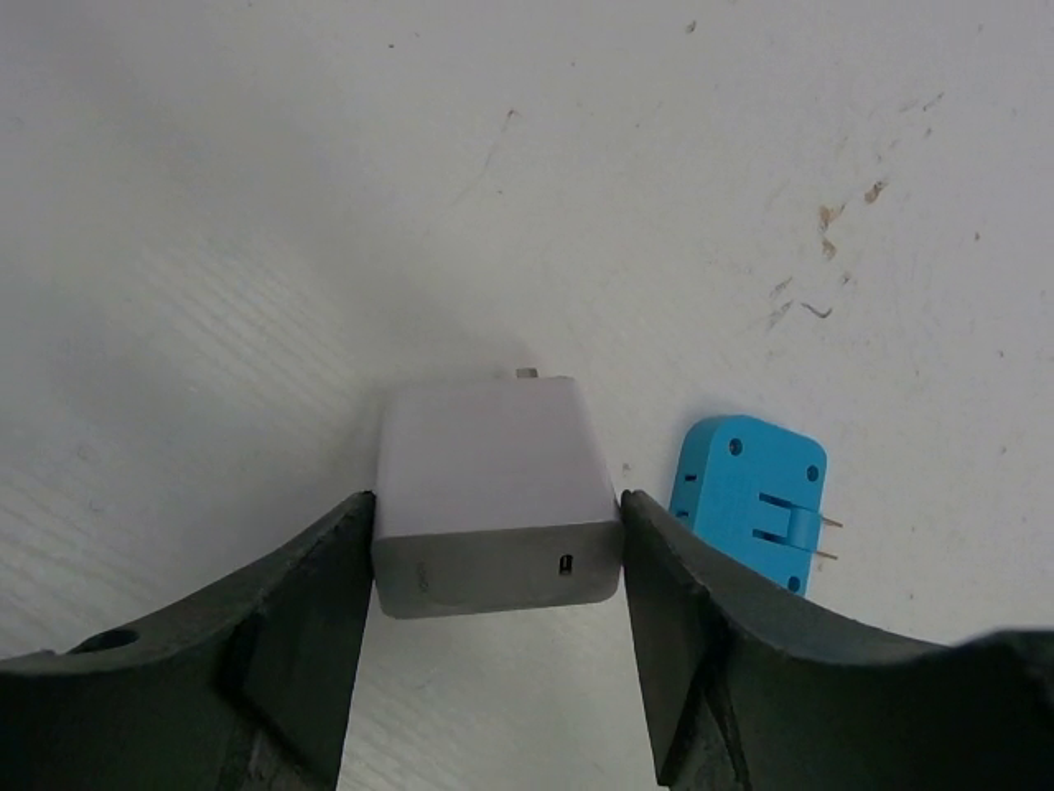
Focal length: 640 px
[request] Does the white-grey plug adapter at pixel column 496, row 519 stretch wider than 2.6cm?
[reply] yep
[request] Depth to the blue adapter at pixel column 748, row 490, please.
[reply] 21.5cm
[request] Estimate the distance between the camera and the white-grey plug adapter at pixel column 496, row 519.
[reply] 13.3cm
